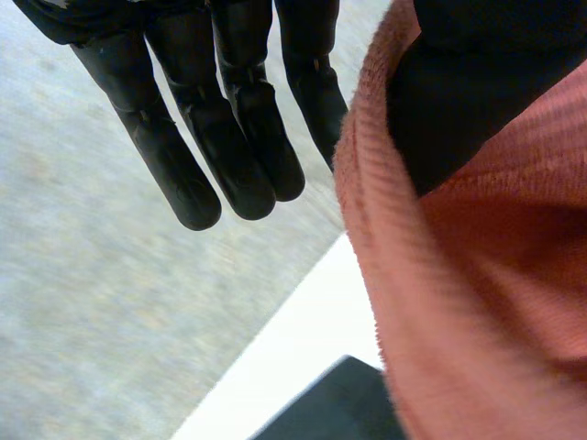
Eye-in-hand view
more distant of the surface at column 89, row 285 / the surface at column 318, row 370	The surface at column 89, row 285
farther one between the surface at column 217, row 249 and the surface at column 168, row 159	The surface at column 217, row 249
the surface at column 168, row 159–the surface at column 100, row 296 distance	48.0 cm
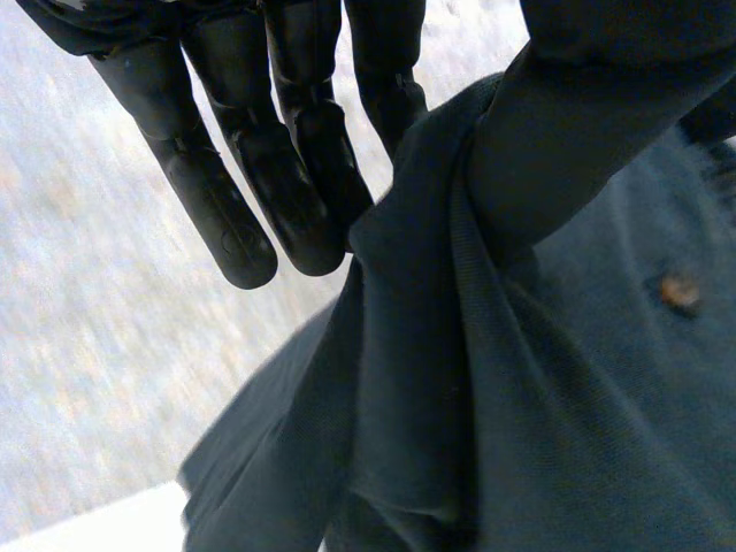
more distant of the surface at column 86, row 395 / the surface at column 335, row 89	The surface at column 335, row 89
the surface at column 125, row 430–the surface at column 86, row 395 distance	6.8 cm
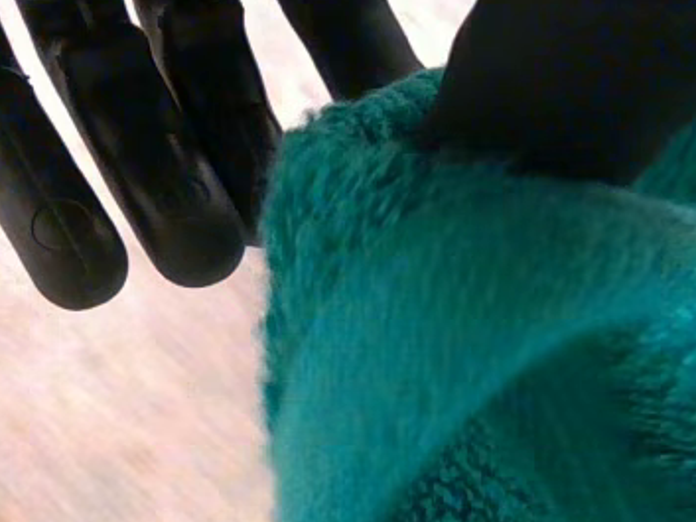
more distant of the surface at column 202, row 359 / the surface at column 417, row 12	The surface at column 417, row 12
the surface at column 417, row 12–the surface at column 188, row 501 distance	50.4 cm
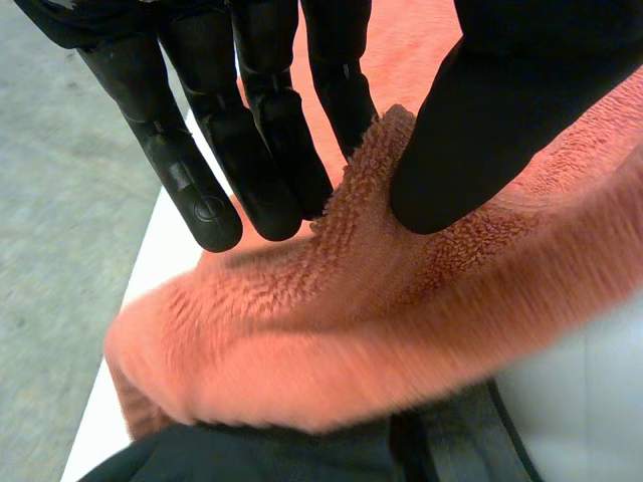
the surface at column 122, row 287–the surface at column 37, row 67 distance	30.0 cm
